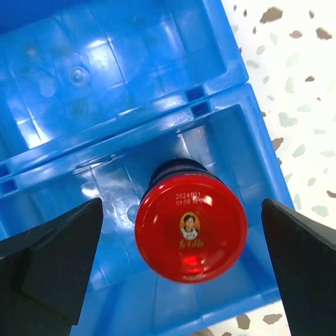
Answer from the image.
**Question:** From the viewpoint of this shot, is the twin jar near <192, 227> under 0.3 m away? (yes/no)
**Answer:** Yes.

**Question:** Depth-wise, which is further back, the red cap near <192, 211> or the point at <166, 130>?
**Answer:** The point at <166, 130>.

**Question:** Let me know the depth of the point at <277, 141>.
**Answer:** About 0.290 m.

**Question:** Roughly how far is the twin jar near <192, 227> from the red cap near <192, 211> in the actual scene?
**Answer:** About 0.009 m.

**Question:** How much distance lies between the point at <77, 78> and the point at <306, 75>, point to point?
**Answer:** About 0.237 m.

